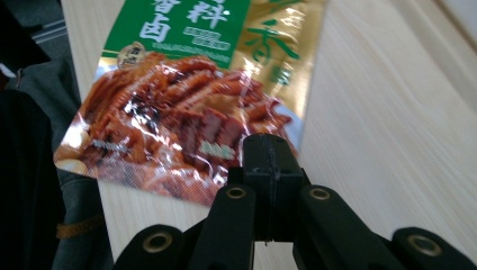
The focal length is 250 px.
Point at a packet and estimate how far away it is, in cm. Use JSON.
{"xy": [200, 84], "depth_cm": 17.4}
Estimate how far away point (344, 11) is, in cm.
19.7
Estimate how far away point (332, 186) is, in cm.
15.6
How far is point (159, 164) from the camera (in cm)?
16.3
